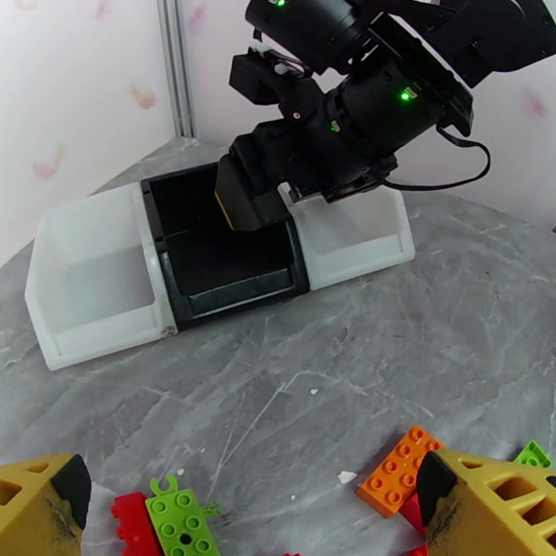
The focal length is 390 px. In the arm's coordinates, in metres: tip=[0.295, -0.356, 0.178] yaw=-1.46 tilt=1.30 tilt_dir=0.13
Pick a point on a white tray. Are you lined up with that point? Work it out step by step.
White tray: at (87, 274)
Where the gripper would land if lowered vertically: (272, 553)
Error right in the picture ≈ -0.202 m
Error up in the picture ≈ 0.281 m
Picture right, in the arm's axes = (cos(yaw), sin(yaw)) = (cos(-1.46), sin(-1.46)) = (0.111, -0.994)
Picture up, in the arm's axes = (-sin(yaw), cos(yaw)) = (0.994, 0.111)
Move = error right × picture right + error up × picture up = -0.202 × (0.111, -0.994) + 0.281 × (0.994, 0.111) = (0.257, 0.232) m
Target = tip + move = (0.295, -0.356) + (0.257, 0.232) = (0.552, -0.124) m
Distance to move = √(0.257² + 0.232²) = 0.346 m
Lined up (within 0.02 m)? 0.346 ≥ 0.02, so no
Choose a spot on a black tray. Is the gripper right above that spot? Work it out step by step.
Black tray: at (220, 270)
Where the gripper would land if lowered vertically: (272, 553)
Error right in the picture ≈ -0.035 m
Error up in the picture ≈ 0.215 m
Picture right, in the arm's axes = (cos(yaw), sin(yaw)) = (cos(-1.46), sin(-1.46)) = (0.111, -0.994)
Picture up, in the arm's axes = (-sin(yaw), cos(yaw)) = (0.994, 0.111)
Move = error right × picture right + error up × picture up = -0.035 × (0.111, -0.994) + 0.215 × (0.994, 0.111) = (0.210, 0.059) m
Target = tip + move = (0.295, -0.356) + (0.210, 0.059) = (0.505, -0.297) m
Distance to move = √(0.210² + 0.059²) = 0.218 m
Lined up (within 0.02 m)? 0.218 ≥ 0.02, so no
